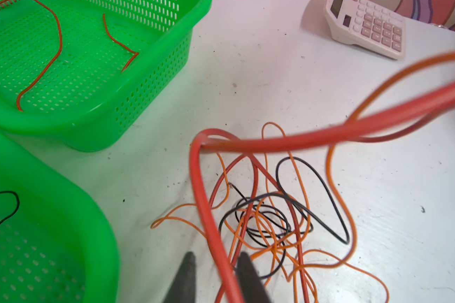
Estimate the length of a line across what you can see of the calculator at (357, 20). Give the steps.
True span ≈ 13.9 cm
Opposite edges: (326, 2), (404, 49)
Apparent span = sqrt((404 - 326)^2 + (49 - 2)^2) = 91 px
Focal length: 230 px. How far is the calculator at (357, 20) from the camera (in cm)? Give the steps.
Distance = focal length * true span / apparent span = 230 * 13.9 / 91 = 35.1 cm
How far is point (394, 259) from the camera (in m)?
0.220
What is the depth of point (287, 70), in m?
0.352
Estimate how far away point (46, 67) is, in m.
0.325
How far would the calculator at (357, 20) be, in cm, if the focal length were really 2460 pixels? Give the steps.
Distance = focal length * true span / apparent span = 2460 * 13.9 / 91 = 375.8 cm
